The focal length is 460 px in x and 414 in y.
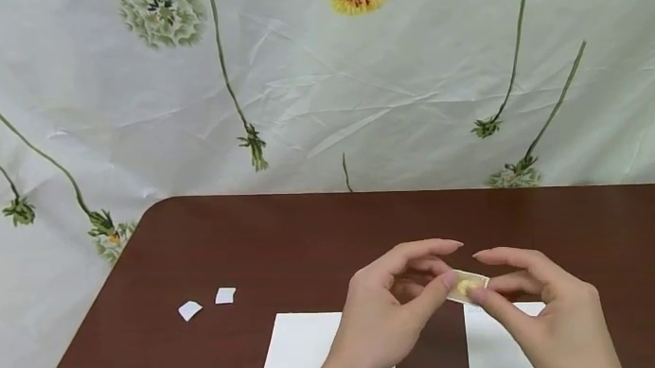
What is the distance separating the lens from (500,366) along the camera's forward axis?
0.44m

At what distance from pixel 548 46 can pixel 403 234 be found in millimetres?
348

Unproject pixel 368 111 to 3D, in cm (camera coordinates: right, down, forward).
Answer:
(4.9, -9.3, 54.1)

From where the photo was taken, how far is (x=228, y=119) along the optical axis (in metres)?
0.61

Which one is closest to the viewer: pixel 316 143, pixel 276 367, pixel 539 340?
pixel 539 340

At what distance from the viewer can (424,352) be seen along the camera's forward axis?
0.47m

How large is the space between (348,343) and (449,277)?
0.09 m

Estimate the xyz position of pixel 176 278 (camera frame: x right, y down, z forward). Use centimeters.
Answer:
(-19.4, 13.9, 61.5)

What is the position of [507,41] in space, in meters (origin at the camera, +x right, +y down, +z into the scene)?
(0.174, -0.152, 0.440)

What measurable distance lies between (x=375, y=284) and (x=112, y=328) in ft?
1.32

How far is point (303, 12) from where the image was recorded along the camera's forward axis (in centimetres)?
48.6

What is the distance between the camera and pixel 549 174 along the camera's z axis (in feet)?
2.03

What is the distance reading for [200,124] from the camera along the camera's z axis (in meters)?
0.61

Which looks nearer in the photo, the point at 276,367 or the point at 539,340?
the point at 539,340

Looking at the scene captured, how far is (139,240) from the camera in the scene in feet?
2.26

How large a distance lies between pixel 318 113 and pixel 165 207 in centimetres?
33.1

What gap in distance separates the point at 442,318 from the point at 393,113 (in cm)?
27.0

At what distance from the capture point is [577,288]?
28.0cm

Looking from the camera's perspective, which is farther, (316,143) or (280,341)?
(316,143)

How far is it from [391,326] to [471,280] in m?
0.08

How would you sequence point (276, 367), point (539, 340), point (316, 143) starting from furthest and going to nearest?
point (316, 143), point (276, 367), point (539, 340)

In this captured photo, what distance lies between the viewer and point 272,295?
57.3 centimetres
